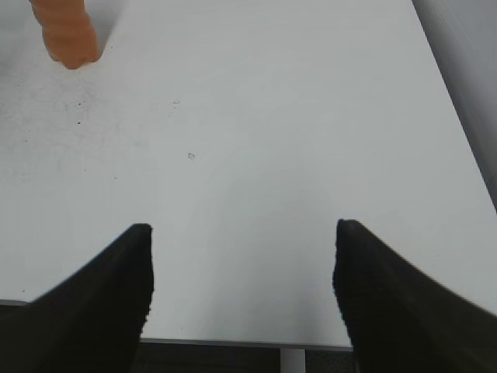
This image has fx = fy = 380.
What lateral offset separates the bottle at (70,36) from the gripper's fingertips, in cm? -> 20.0cm to the left.
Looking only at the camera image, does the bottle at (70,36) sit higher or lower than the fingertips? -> Higher.
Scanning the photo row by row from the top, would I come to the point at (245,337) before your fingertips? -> No.
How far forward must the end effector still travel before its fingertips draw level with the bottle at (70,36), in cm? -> 38.3cm.
